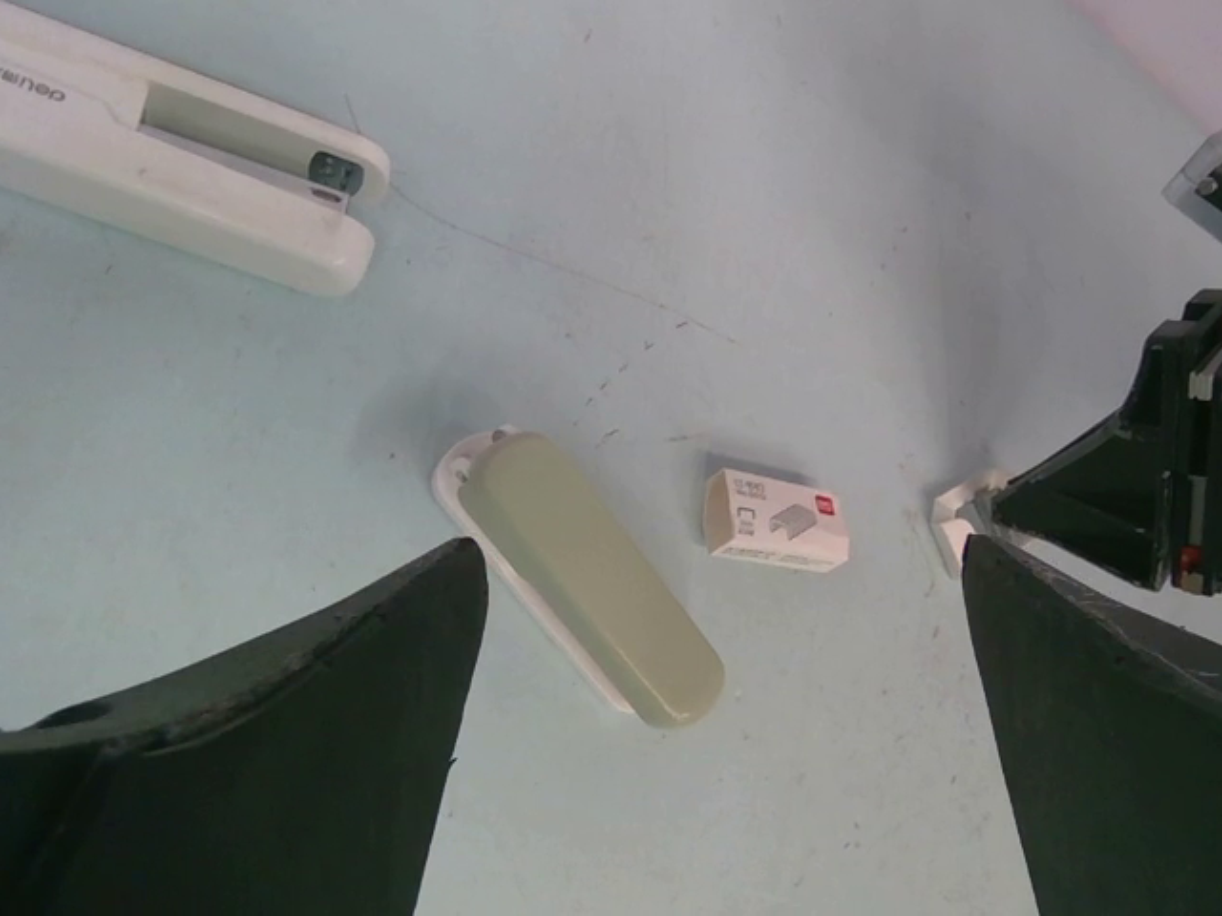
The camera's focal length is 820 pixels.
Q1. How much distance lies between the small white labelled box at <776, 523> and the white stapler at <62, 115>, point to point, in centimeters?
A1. 23.6 cm

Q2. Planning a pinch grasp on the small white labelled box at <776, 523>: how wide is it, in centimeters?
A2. 3.2 cm

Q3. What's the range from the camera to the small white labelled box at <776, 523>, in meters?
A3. 0.303 m

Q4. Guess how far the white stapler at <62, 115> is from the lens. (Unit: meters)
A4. 0.202 m

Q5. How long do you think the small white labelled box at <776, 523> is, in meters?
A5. 0.057 m

